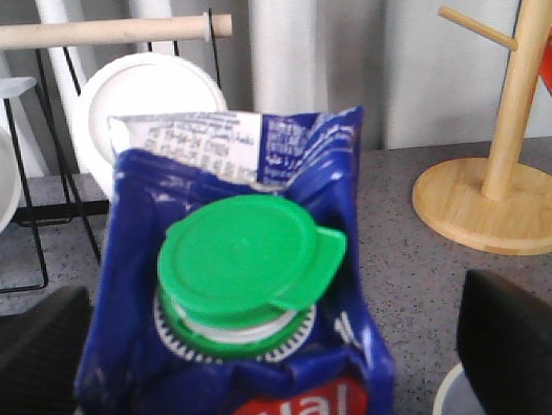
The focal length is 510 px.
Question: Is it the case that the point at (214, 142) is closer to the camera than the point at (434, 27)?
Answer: yep

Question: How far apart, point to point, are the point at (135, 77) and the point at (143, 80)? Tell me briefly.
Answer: The point at (135, 77) and the point at (143, 80) sit about 0.4 cm from each other.

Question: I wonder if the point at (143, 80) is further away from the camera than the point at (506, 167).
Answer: nope

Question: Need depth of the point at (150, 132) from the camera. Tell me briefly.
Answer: Along the camera's viewing axis, the point at (150, 132) is 11.5 cm out.

